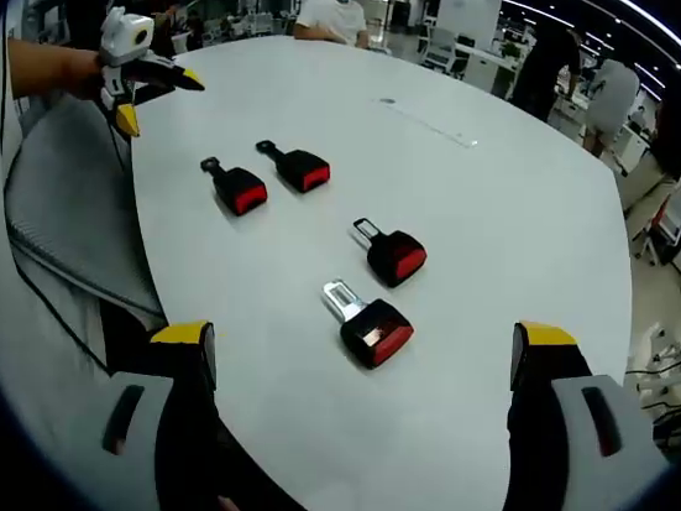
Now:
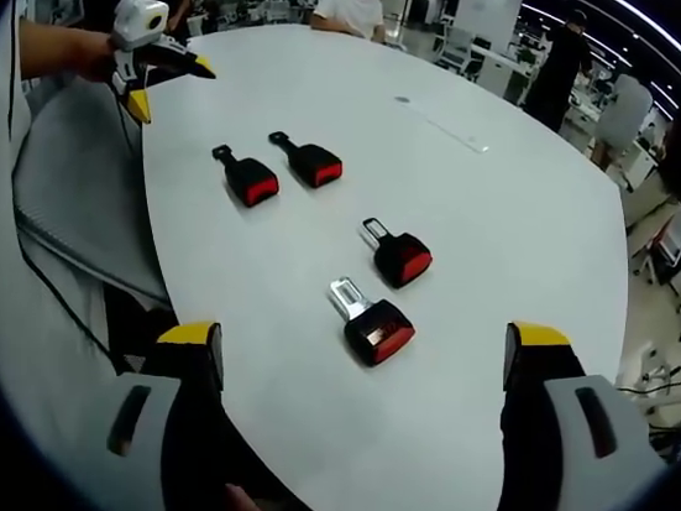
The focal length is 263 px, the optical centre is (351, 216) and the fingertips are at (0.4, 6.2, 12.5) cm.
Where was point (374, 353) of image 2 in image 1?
[372, 354]
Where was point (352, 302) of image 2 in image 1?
[347, 304]
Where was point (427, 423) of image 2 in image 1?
[431, 424]
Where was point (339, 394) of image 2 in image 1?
[338, 397]
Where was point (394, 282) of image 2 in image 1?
[389, 281]
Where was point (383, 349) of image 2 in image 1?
[381, 350]
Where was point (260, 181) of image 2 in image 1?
[248, 189]
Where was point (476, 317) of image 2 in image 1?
[476, 312]
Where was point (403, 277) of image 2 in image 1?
[398, 276]
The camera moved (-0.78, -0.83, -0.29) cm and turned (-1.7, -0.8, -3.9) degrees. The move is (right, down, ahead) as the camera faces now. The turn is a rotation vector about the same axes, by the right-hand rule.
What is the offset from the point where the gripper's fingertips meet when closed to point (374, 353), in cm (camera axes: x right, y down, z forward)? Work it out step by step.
In image 1: (372, 354)
Lens distortion: too large to triangulate
Estimated depth ≈ 20.5 cm
Right of the camera ≈ 2.0 cm
Down from the camera ≈ 11.8 cm
From the fingertips = (right, down, depth) − fingertips = (2.0, 11.8, 20.5) − (0.4, 6.2, 12.5) = (1.6, 5.6, 8.0) cm
Would the fingertips close on that exact spot? no
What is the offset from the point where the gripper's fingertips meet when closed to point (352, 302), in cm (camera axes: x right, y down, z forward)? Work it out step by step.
In image 1: (347, 304)
Lens distortion: small
With the camera's turn undone = (347, 304) rotated by (1.7, 0.8, 3.9) degrees = (345, 295)
Disparity in x = 345 − 352 = -7 px, too small to triangulate
Estimated depth ≈ 26.1 cm
Right of the camera ≈ 0.2 cm
Down from the camera ≈ 8.9 cm
From the fingertips = (right, down, depth) − fingertips = (0.2, 8.9, 26.1) − (0.4, 6.2, 12.5) = (-0.2, 2.7, 13.6) cm
Would the fingertips close on that exact spot? no
